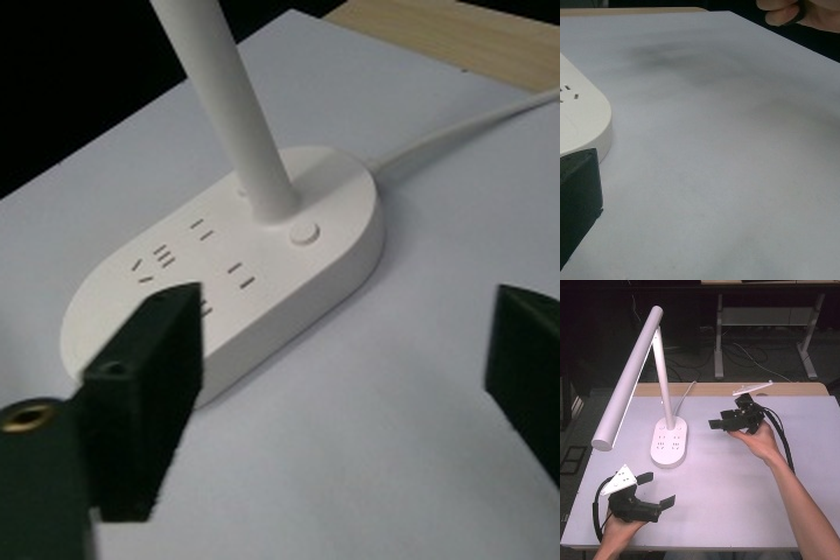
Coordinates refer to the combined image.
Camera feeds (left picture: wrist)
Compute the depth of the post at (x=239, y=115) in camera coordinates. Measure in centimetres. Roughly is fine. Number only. 21
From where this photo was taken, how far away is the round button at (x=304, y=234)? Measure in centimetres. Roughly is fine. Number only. 24
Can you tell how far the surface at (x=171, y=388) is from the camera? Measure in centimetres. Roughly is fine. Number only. 8
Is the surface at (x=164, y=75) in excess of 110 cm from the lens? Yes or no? No.
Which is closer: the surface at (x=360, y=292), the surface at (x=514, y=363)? surface at (x=514, y=363)
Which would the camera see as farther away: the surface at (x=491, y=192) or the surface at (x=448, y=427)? surface at (x=491, y=192)
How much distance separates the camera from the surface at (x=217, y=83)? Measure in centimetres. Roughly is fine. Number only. 20
